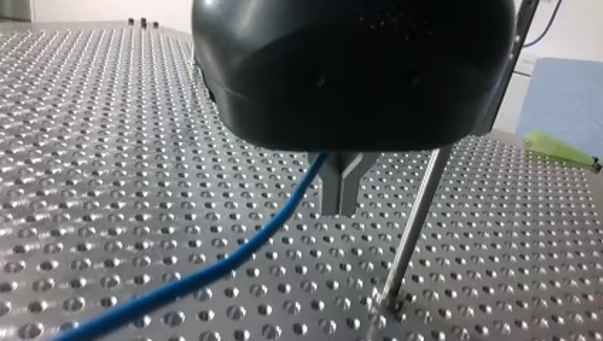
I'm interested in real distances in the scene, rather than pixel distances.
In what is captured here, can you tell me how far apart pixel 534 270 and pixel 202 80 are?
42.7 centimetres

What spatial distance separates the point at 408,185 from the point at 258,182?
0.14m

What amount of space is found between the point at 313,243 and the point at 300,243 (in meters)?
0.01

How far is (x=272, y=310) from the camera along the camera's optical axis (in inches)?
8.46

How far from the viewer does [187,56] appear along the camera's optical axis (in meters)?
0.64

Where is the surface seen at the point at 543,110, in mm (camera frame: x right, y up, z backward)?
(420, 131, -767)

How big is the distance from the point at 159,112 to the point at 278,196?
178 millimetres

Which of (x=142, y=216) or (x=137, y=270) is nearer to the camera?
(x=137, y=270)

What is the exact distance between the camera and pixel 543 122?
0.73 m

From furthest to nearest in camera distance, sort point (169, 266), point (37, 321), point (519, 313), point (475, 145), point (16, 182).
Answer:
1. point (475, 145)
2. point (16, 182)
3. point (519, 313)
4. point (169, 266)
5. point (37, 321)

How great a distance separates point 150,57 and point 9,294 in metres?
0.47

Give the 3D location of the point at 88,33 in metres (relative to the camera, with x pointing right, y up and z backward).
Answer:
(-0.324, 0.224, -0.646)

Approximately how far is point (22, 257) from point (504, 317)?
256 mm

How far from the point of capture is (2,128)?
329mm

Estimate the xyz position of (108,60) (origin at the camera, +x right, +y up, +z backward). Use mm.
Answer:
(-249, 156, -546)

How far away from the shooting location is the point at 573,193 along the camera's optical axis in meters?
0.44

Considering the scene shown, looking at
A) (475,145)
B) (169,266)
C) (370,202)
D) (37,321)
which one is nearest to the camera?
(37,321)

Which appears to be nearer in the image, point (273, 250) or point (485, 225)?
point (273, 250)

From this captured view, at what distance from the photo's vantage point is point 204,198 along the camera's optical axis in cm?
29.5

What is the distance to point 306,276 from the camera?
24.3 cm

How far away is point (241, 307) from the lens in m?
0.21

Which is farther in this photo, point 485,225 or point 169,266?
point 485,225

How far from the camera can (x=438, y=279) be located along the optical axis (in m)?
0.27
